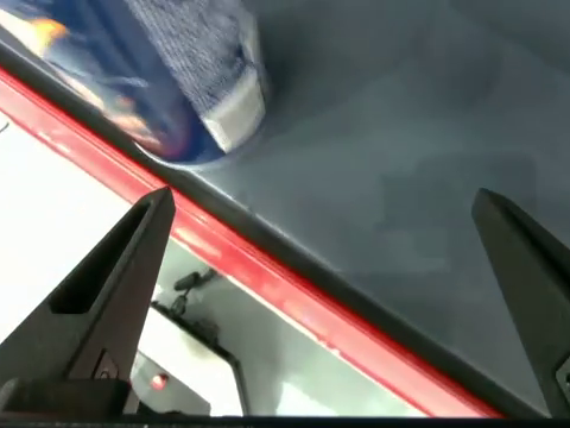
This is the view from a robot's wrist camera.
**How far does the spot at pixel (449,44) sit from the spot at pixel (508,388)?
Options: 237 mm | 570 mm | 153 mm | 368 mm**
153 mm

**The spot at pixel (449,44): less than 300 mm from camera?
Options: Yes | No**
Yes

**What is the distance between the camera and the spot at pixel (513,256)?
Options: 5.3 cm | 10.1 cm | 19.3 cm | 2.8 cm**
10.1 cm

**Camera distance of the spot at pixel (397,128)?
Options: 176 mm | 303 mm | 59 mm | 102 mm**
176 mm

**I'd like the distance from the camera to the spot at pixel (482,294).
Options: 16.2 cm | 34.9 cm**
16.2 cm

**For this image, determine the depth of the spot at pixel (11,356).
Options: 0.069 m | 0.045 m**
0.069 m

